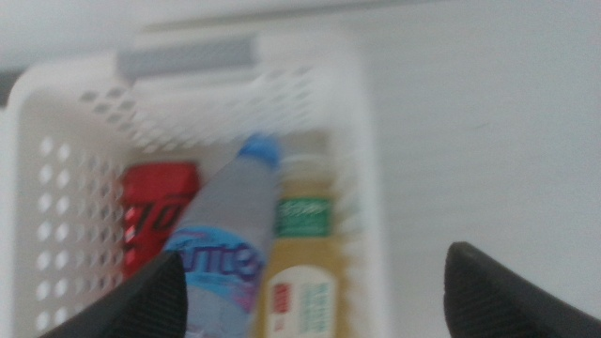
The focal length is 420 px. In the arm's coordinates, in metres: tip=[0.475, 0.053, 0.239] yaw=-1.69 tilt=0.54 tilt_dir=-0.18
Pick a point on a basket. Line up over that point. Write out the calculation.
Basket: pixel (239, 98)
Where the gripper would land: (301, 259)
Gap right in the image ≈ -0.035 m
Gap up in the image ≈ 0.099 m
Image right, in the arm's axes = (cos(yaw), sin(yaw)) = (cos(-1.69), sin(-1.69)) = (-0.119, -0.993)
Image up, in the arm's axes = (-sin(yaw), cos(yaw)) = (0.993, -0.119)
Move = gap right · image right + gap up · image up = -0.035 · (-0.119, -0.993) + 0.099 · (0.993, -0.119) = (0.102, 0.023) m
New position = tip + move = (0.475, 0.053) + (0.102, 0.023) = (0.577, 0.076) m
Length of the move = √(0.102² + 0.023²) = 0.105 m
Already lined up (within 0.02 m)? 0.105 ≥ 0.02, so no
